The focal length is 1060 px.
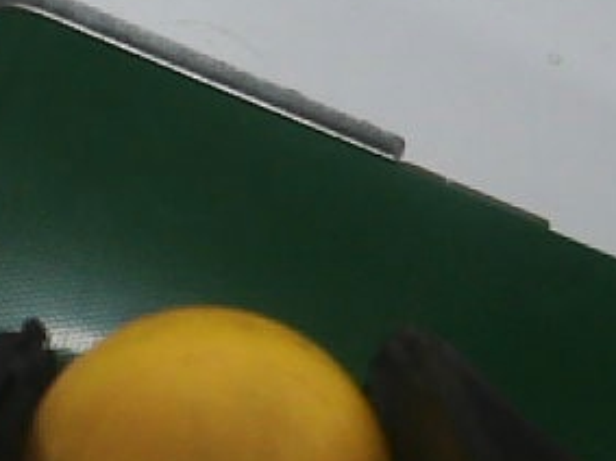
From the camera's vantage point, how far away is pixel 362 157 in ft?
0.65

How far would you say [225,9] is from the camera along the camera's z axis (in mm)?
272

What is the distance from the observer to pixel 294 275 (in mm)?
189

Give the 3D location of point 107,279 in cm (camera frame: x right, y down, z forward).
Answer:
(-3.4, 0.8, 17.8)

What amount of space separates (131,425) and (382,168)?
0.10 meters

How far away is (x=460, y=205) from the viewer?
0.665 feet

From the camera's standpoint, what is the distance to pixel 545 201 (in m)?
0.29

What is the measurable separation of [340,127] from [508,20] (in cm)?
12.2

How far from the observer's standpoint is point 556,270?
0.21 m

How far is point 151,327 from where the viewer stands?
4.49 inches

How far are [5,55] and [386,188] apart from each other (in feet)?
0.24

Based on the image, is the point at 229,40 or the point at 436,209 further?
the point at 229,40

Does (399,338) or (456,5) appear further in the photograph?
(456,5)

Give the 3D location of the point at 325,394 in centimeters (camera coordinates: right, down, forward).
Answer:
(0.2, 1.7, 11.0)

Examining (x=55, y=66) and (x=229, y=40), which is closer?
(x=55, y=66)

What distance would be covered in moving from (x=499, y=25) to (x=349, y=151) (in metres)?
0.12

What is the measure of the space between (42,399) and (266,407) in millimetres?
26

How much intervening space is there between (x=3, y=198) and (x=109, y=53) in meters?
0.03

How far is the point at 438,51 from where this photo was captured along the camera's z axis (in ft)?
0.95

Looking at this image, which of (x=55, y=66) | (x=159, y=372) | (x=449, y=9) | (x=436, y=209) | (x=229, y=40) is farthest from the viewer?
(x=449, y=9)

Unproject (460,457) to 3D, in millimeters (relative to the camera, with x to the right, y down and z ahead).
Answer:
(13, 20, 98)

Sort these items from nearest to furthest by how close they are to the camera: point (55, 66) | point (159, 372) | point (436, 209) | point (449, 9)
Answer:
point (159, 372) → point (55, 66) → point (436, 209) → point (449, 9)

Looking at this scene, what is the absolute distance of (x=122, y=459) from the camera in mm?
104
